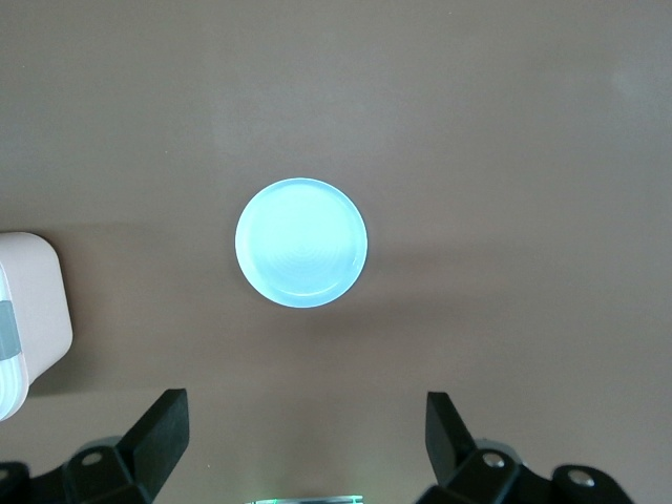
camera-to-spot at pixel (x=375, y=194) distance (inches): 22.6
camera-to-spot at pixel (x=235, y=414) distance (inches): 25.0
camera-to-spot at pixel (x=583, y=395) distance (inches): 25.0
